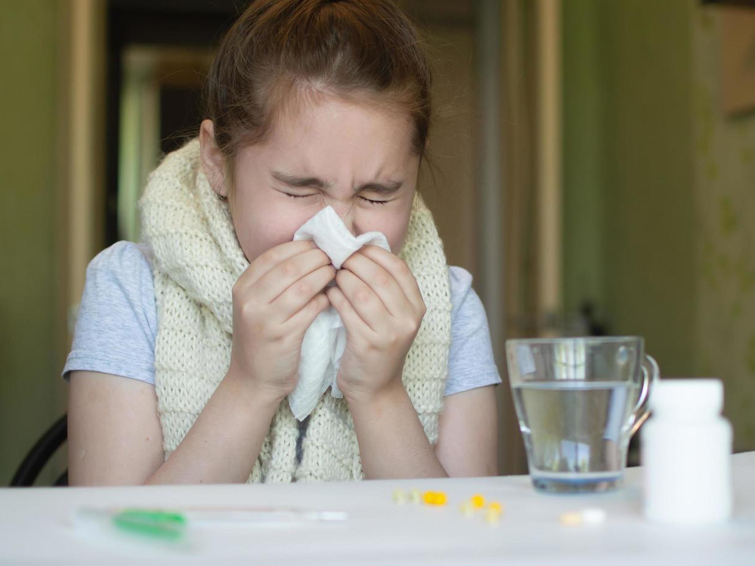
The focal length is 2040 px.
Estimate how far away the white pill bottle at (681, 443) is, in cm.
111.4
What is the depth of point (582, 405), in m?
1.191
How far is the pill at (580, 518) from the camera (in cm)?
110.9
